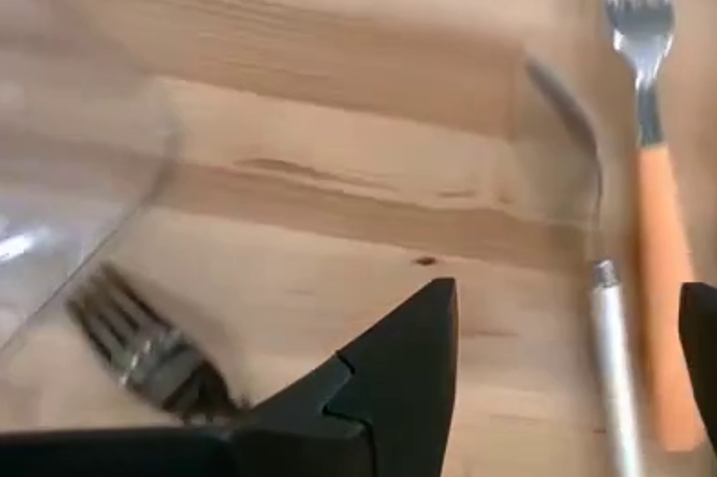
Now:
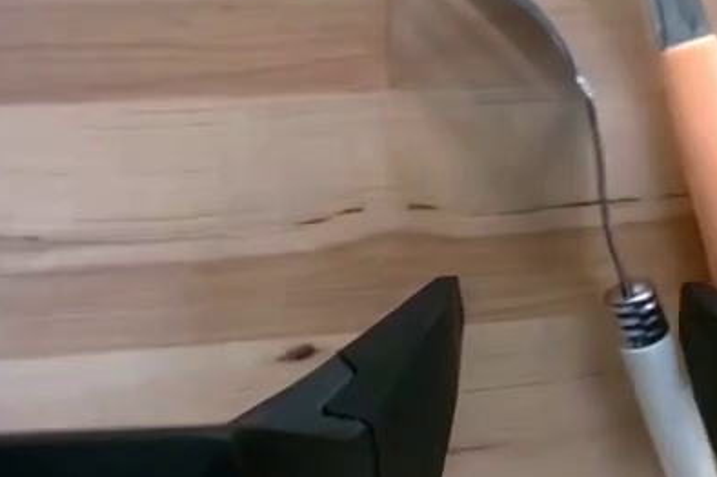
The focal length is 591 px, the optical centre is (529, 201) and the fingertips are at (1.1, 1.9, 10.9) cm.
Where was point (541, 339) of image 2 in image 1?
[550, 283]
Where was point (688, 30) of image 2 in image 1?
[655, 142]
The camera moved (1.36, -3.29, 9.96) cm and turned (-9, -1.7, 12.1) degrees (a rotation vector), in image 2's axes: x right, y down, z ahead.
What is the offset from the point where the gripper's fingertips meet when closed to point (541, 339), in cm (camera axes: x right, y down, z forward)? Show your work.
Match in image 1: (550, 283)
Lens distortion: small
Corrected for the turn = (550, 283) rotated by (9, 1.7, -12.1) degrees = (574, 182)
Disparity in y = 182 - 339 = -157 px
Pixels from centre = 182 - 201 = -19 px
Depth = (focal length * move down - pixels from centre * move ahead) / disparity = (591 * (-3.29) - (-19) * 9.96) / (-157) = (-1944.39 - (-189.24)) / (-157) = -1755.15 / (-157) = 11.2 cm
Right of the camera = (x - centre x) * depth / focal length = (541 - 529) * 11.2 / 591 = 0.2 cm
Down from the camera = (y - centre y) * depth / focal length = (339 - 201) * 11.2 / 591 = 2.6 cm
From the fingertips = (right, down, depth) - fingertips = (0.2, 2.6, 11.2) - (1.1, 1.9, 10.9) = (-0.9, 0.7, 0.3) cm
Between the fingers? yes
